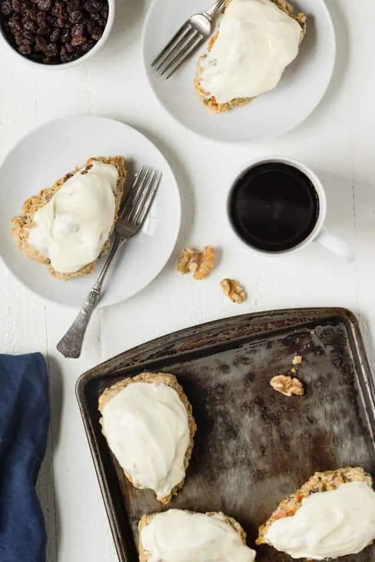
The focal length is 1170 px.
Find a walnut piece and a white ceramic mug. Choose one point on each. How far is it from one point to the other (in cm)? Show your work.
Walnut piece: at (197, 262), depth ≈ 105.8 cm
White ceramic mug: at (320, 219), depth ≈ 98.1 cm
Offset in the image plane ≈ 10.9 cm
Depth offset = 105.8 - 98.1 = 7.7 cm
Distance = sqrt(offset in the image plane^2 + depth offset^2) = sqrt(10.9^2 + 7.7^2) = 13.3 cm
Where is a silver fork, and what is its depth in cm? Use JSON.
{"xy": [122, 234], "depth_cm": 103.9}
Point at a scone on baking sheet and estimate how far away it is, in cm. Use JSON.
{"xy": [149, 431], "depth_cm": 100.8}
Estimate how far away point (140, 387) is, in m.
1.018
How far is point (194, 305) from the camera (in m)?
1.067
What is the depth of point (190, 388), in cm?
104.3
